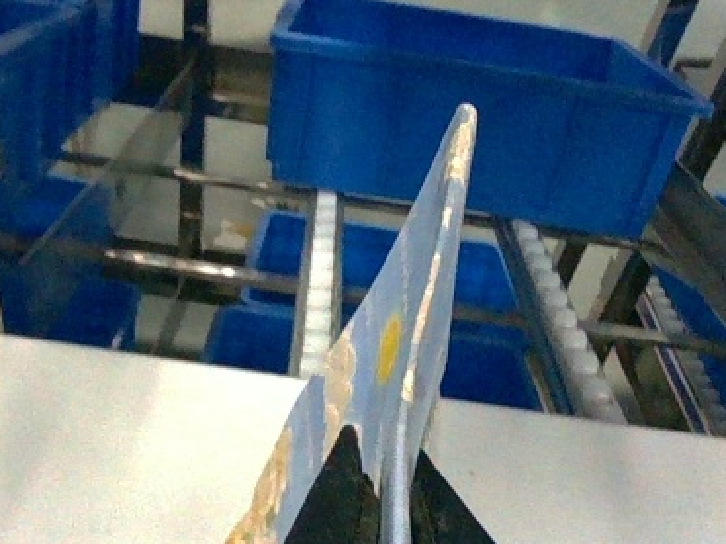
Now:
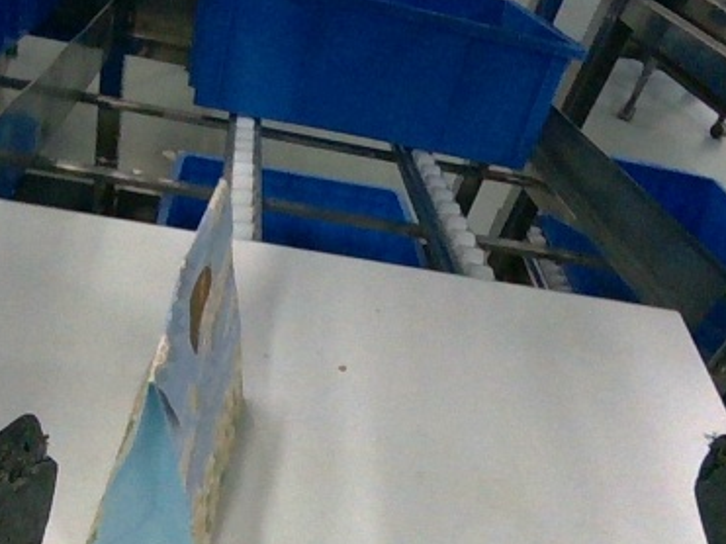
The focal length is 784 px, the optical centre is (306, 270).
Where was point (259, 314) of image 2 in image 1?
hidden
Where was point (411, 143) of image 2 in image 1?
[511, 214]
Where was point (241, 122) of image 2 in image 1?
[322, 199]
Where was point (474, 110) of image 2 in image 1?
[583, 177]
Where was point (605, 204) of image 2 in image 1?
out of view
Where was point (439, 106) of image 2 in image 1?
[542, 174]
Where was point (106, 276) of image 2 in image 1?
[157, 438]
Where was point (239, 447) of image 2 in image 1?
out of view
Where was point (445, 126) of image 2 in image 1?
[549, 194]
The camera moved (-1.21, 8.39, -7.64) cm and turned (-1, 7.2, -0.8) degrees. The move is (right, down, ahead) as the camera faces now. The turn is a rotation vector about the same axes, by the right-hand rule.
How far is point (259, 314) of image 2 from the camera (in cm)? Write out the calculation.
Same point in image 1: hidden, so can't triangulate
Depth ≈ 51.8 cm
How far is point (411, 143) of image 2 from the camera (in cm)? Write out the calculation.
Same point in image 1: (511, 214)
Lens distortion: small
Without the rotation = (511, 214) rotated by (1, -7.2, 0.8) degrees = (410, 204)
Shift in y = 204 - 143 = 61 px
Pixels from centre = 204 - 270 = -66 px
Depth = (focal length × move down - pixels from centre × move ahead) / shift = (784 × 8.39 - (-66) × (-7.64)) / 61 = (6577.76 - 504.24) / 61 = 6073.52 / 61 = 99.6 cm
